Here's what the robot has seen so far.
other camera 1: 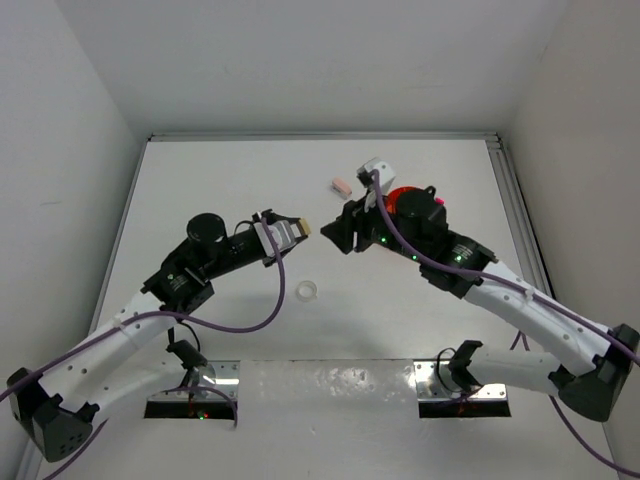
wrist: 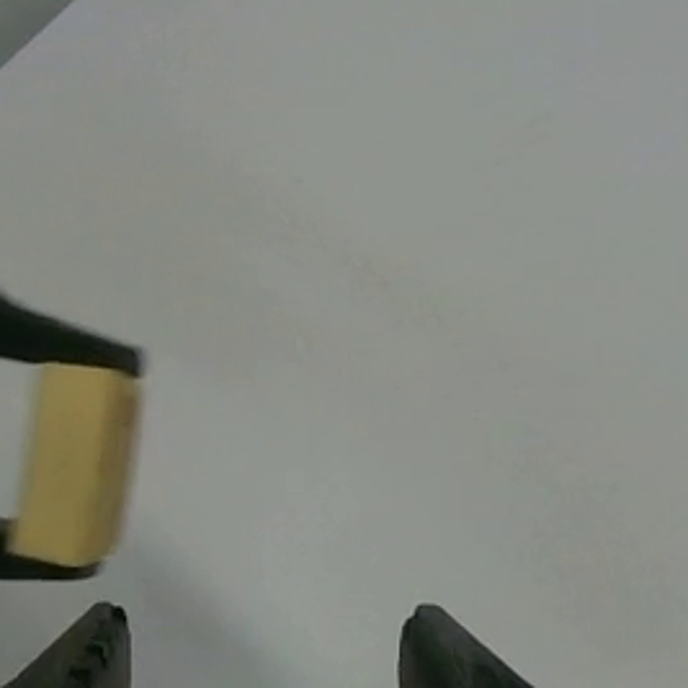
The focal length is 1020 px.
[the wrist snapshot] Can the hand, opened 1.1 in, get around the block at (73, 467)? Yep
